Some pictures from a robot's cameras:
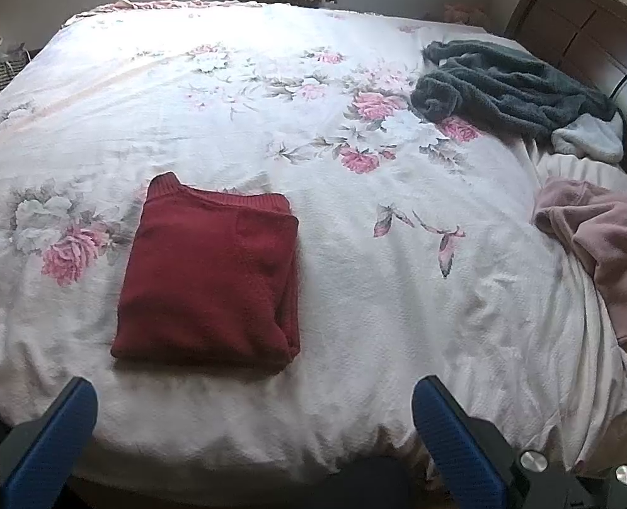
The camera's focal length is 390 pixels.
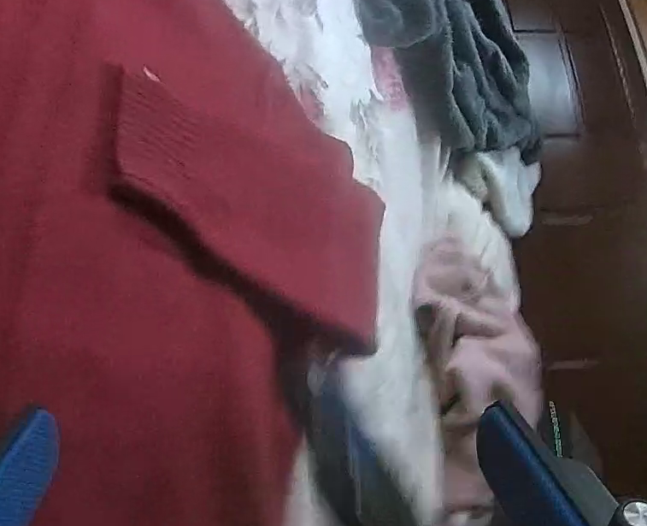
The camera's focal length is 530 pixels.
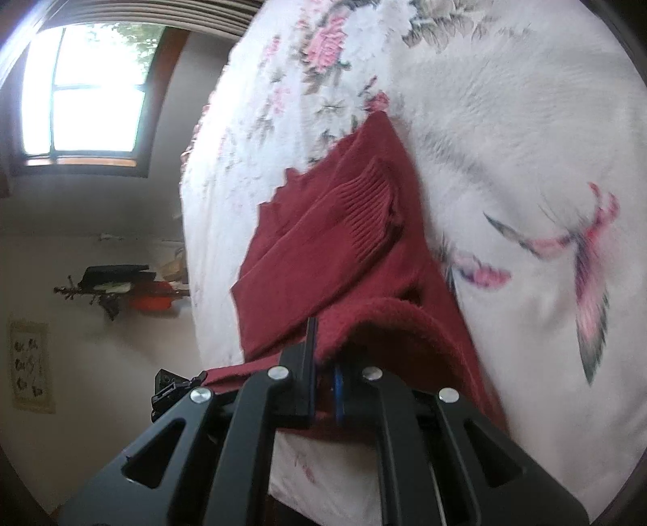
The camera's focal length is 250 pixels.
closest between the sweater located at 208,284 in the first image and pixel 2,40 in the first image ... The sweater located at 208,284 in the first image.
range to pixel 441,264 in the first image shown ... 61.1cm.
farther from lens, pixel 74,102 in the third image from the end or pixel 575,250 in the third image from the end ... Pixel 74,102 in the third image from the end.
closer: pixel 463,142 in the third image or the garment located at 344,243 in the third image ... Pixel 463,142 in the third image.
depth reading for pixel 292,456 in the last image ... 34.7cm.
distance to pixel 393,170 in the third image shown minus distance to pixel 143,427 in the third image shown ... -129.7cm.
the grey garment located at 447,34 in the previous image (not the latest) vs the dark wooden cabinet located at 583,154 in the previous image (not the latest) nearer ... The grey garment.
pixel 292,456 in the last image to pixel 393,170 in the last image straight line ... 46.8cm.
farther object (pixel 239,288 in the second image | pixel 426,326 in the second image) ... Pixel 426,326 in the second image.
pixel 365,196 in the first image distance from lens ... 69.1cm.
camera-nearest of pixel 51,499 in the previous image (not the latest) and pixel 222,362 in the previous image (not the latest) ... Pixel 51,499 in the previous image (not the latest).
